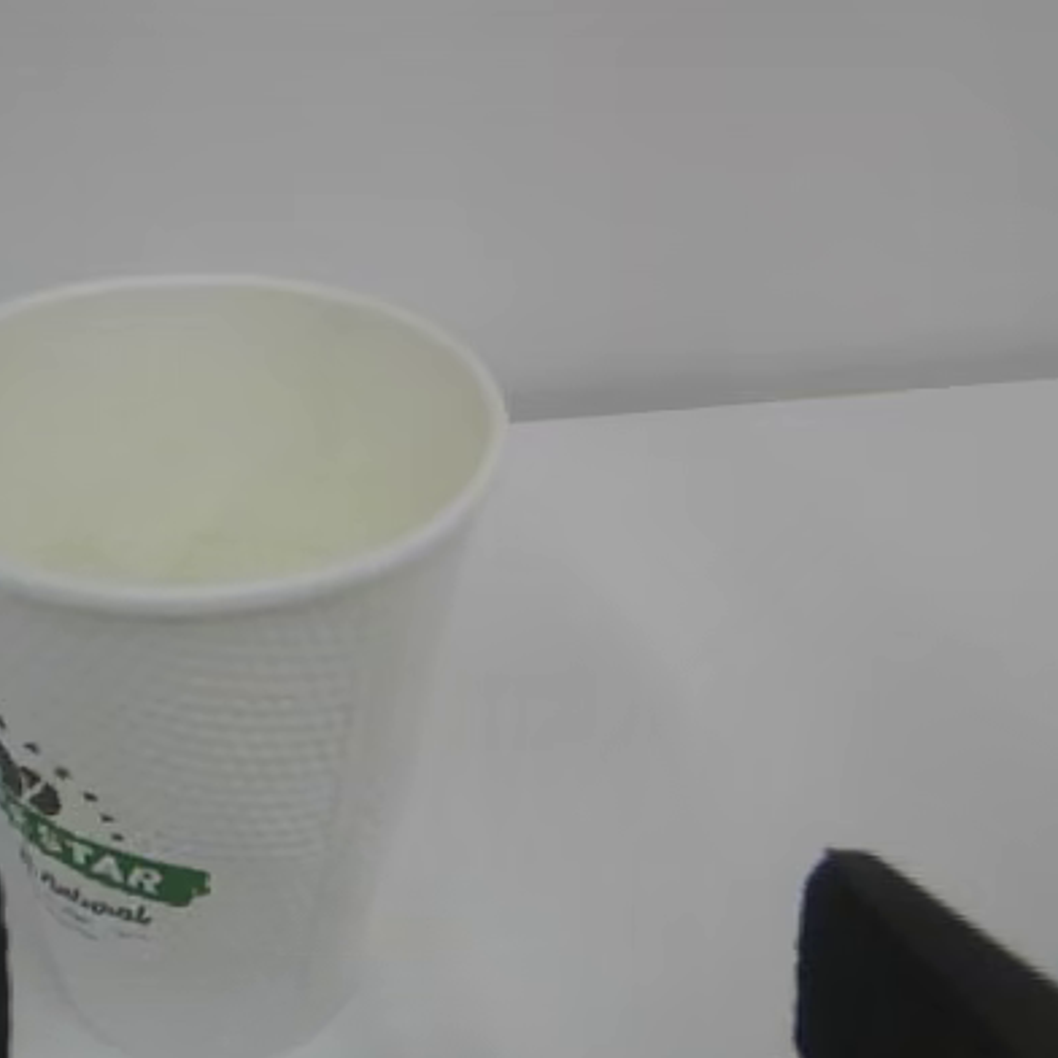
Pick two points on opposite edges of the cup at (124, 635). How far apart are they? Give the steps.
Physical size ≈ 10.7 cm
Endpoints: (43, 918), (227, 280)
Size in the image = √((227 - 43)² + (918 - 280)²) = 664 px
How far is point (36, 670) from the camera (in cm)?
16.1
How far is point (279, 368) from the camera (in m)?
0.221
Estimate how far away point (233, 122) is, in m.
0.360
